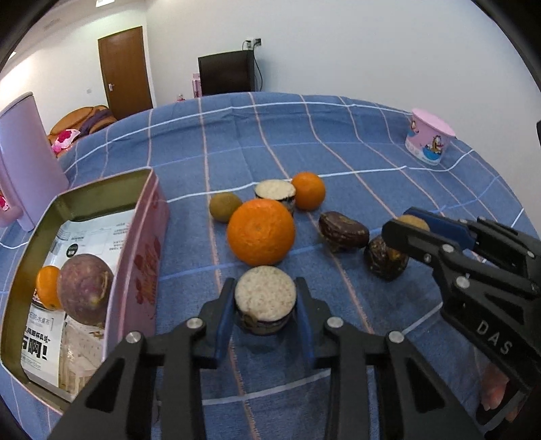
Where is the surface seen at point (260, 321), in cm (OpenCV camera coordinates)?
(-0.2, 4.5, 9.6)

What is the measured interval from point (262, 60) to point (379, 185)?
1572mm

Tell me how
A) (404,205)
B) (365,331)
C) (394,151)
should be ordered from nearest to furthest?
(365,331) → (404,205) → (394,151)

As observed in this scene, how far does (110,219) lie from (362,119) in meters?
0.43

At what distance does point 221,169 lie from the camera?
0.24 metres

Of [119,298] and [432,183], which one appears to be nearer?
[119,298]

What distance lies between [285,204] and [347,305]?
8.8 centimetres

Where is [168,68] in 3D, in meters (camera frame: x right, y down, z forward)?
(-1.468, -2.475, 2.154)

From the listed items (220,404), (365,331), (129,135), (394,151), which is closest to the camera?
(220,404)

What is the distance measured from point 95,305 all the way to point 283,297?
0.12m

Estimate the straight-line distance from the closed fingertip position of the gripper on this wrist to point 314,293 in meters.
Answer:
0.04

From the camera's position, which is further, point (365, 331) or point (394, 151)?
point (394, 151)

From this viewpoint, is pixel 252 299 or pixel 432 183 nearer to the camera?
pixel 252 299

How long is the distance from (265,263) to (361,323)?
7.7 cm

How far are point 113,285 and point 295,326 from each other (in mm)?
107

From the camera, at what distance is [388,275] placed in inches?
5.17

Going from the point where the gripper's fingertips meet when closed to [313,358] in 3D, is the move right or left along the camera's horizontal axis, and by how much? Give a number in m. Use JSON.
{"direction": "right", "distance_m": 0.018}

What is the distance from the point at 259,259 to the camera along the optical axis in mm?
131

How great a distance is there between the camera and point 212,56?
126.2cm

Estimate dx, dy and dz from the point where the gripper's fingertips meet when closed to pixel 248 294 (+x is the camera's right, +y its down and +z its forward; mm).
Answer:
(-8, -2, -27)

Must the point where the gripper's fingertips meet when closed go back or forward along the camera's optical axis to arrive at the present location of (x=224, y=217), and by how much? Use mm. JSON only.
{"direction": "forward", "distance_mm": 39}

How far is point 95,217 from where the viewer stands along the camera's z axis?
0.18 metres

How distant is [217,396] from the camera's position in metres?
0.09

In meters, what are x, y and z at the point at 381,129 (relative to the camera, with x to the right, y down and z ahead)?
(0.234, -0.203, 0.330)

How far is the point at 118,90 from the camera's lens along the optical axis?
2394mm

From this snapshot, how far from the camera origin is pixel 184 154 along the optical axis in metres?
0.27

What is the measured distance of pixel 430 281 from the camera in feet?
0.43
